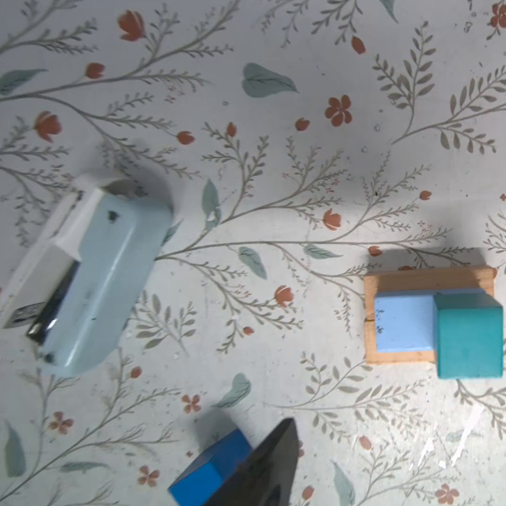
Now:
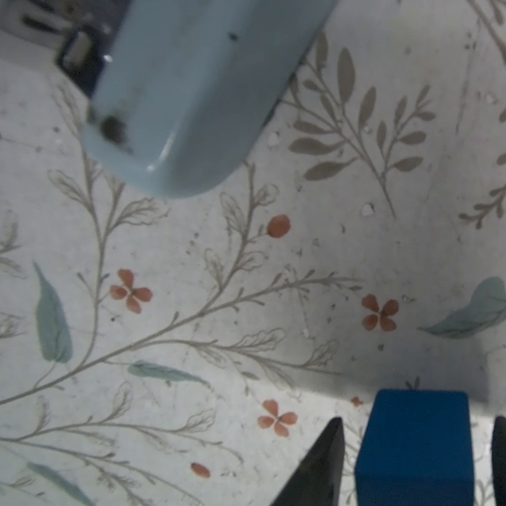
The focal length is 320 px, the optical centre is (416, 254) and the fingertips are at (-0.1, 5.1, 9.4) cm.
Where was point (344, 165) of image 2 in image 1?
[162, 339]
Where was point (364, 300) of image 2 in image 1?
[182, 398]
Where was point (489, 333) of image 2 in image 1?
[245, 400]
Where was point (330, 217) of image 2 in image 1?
[159, 362]
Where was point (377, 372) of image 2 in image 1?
[196, 434]
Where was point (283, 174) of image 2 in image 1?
[135, 348]
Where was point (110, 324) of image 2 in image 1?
[49, 444]
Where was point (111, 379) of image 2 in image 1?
[49, 478]
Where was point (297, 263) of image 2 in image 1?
[147, 388]
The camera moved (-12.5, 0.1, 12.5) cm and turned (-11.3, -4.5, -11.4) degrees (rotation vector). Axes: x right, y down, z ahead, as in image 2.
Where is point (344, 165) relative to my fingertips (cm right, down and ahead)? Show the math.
Match in image 1: (162, 339)
Lens distortion: small
Without the rotation = (162, 339) rotated by (11.3, 4.5, 11.4) degrees = (200, 226)
Shift in x = 200 - 344 = -144 px
Pixels from centre = 200 - 416 = -216 px
Depth = (focal length * move right - pixels from centre * move ahead) / shift = (320 * (-12.5) - (-216) * 12.5) / (-144) = (-4000 - (-2700)) / (-144) = -1300 / (-144) = 9.0 cm
Right of the camera ≈ -2.0 cm
Down from the camera ≈ -2.3 cm
From the fingertips = (right, down, depth) - fingertips = (-2.0, -2.3, 9.0) - (-0.1, 5.1, 9.4) = (-1.9, -7.4, -0.4) cm
Would closing now pinch that exact spot? no
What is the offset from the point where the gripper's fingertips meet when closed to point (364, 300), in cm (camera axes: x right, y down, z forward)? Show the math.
Match in image 1: (182, 398)
Lens distortion: small
Without the rotation = (182, 398) rotated by (11.3, 4.5, 11.4) degrees = (214, 282)
Shift in x = 214 - 364 = -150 px
Pixels from centre = 214 - 416 = -202 px
Depth = (focal length * move right - pixels from centre * move ahead) / shift = (320 * (-12.5) - (-202) * 12.5) / (-150) = (-4000 - (-2525)) / (-150) = -1475 / (-150) = 9.8 cm
Right of the camera = (x - centre x) * depth / focal length = (364 - 416) * 9.8 / 320 = -1.6 cm
Down from the camera = (y - centre y) * depth / focal length = (300 - 254) * 9.8 / 320 = 1.4 cm
From the fingertips = (right, down, depth) - fingertips = (-1.6, 1.4, 9.8) - (-0.1, 5.1, 9.4) = (-1.5, -3.7, 0.4) cm
Would closing now pinch that exact spot? no
